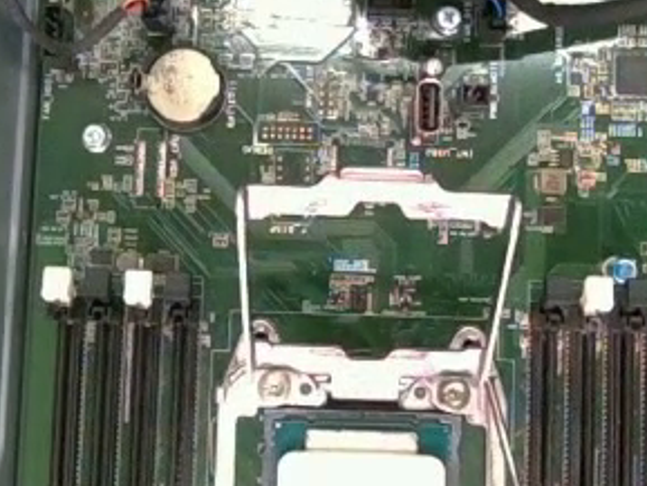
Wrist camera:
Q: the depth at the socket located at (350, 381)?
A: about 0.231m
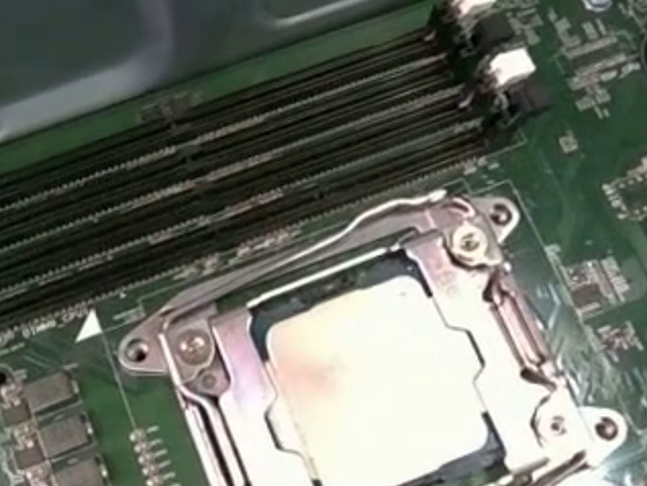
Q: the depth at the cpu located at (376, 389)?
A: about 0.181m
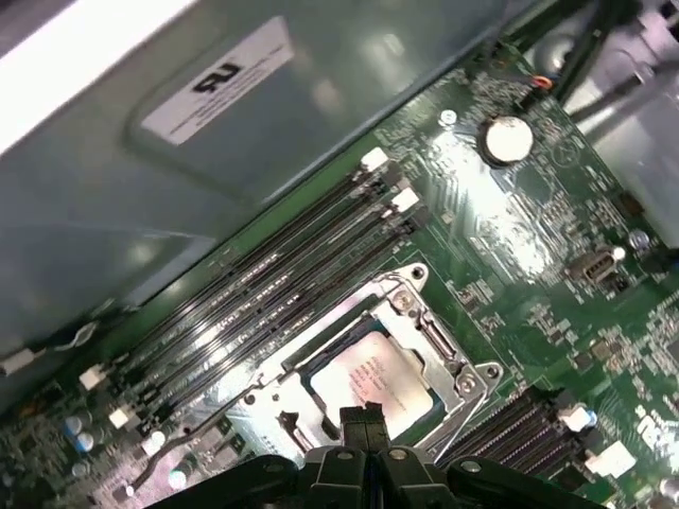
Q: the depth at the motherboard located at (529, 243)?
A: about 0.187m
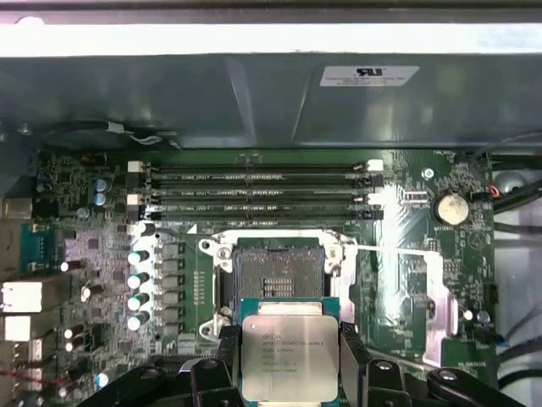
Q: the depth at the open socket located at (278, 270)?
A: about 0.217m
